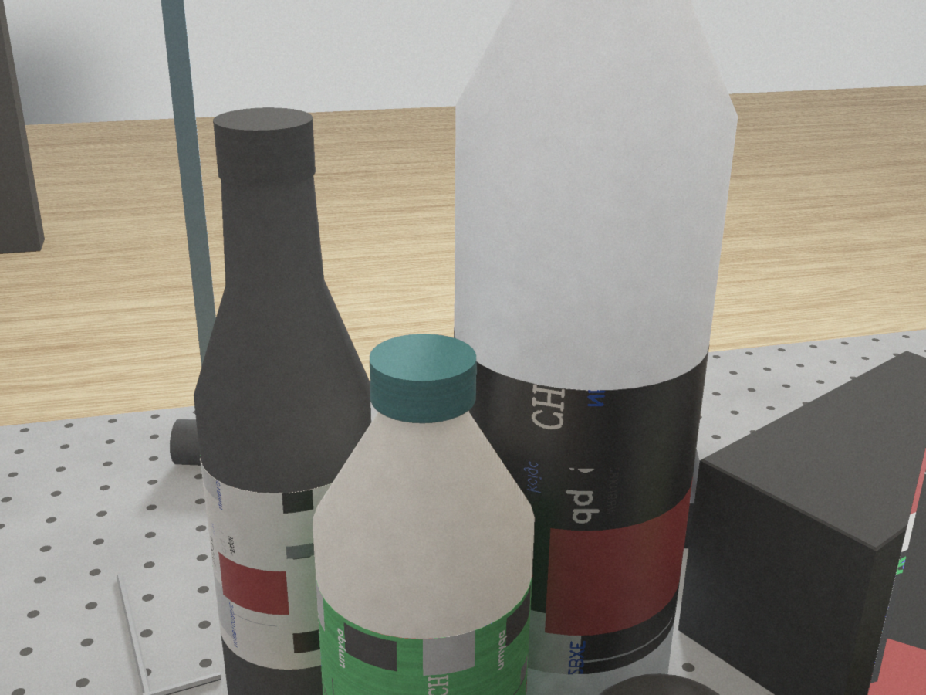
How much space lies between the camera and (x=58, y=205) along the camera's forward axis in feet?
11.475

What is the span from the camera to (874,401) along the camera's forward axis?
456 mm

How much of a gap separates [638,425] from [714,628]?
147 mm

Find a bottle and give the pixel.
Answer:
(272, 403)

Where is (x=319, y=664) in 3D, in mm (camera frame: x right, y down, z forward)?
(-52, 114, 372)

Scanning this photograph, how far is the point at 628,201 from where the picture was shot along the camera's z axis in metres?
0.294

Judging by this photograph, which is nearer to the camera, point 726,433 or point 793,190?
point 726,433

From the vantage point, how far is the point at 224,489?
0.344 metres

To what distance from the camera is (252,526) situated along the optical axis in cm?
34.5

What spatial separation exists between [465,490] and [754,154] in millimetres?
4148

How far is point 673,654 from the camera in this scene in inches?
17.20

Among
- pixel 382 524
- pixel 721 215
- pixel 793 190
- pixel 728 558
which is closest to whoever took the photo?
pixel 382 524

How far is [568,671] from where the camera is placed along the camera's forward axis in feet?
1.211

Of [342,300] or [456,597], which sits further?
[342,300]

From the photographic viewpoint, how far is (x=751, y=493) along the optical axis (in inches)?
15.59

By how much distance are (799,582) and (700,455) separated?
0.195 meters

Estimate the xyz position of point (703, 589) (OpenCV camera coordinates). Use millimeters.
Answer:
(100, 101, 430)
